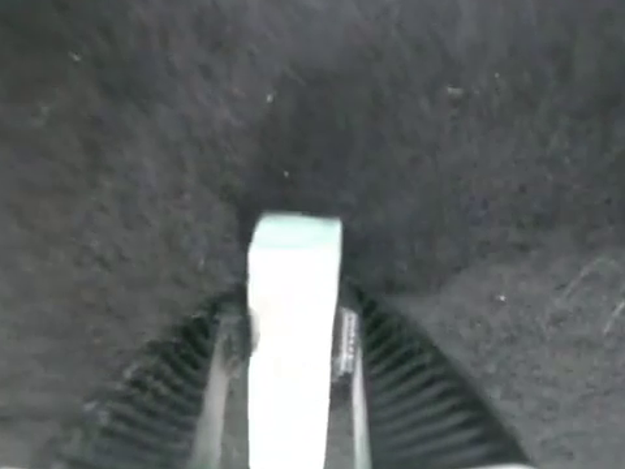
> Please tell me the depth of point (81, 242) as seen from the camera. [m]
roughly 0.124m
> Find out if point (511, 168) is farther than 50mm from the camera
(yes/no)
yes
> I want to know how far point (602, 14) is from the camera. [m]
roughly 0.096m
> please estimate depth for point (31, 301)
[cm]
roughly 13.3cm
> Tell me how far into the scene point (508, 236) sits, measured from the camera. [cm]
roughly 11.9cm
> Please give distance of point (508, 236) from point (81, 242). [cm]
roughly 8.8cm
